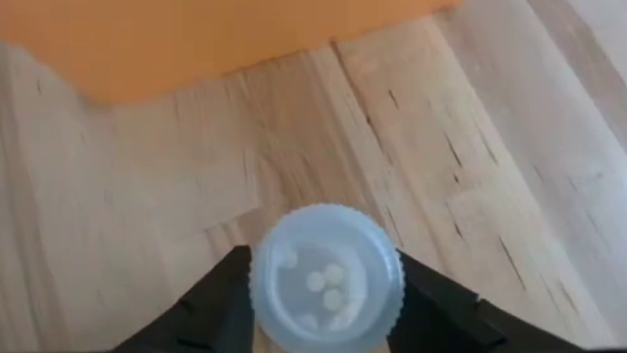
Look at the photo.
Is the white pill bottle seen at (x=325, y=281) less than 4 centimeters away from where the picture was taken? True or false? false
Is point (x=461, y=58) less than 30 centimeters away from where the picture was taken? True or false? true
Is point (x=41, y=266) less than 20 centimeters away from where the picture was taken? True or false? true
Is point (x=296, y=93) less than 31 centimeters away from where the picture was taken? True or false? true
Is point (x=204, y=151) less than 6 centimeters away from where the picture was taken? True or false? false
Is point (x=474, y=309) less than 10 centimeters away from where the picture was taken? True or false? true
